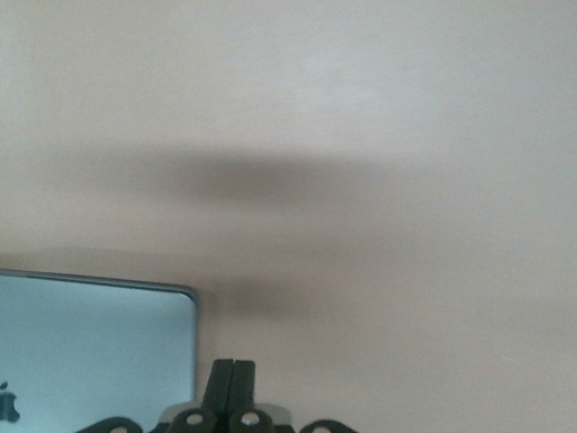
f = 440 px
How far apart are the laptop lid at (48, 362) and the point at (109, 135) in real space, point to point? Use cm. Round it. It may not be in the frame, in which case answer N/A. Answer: 17 centimeters
From where this photo was taken, how far away is the point at (438, 91)? Use cm. Round it. Answer: 28 centimeters
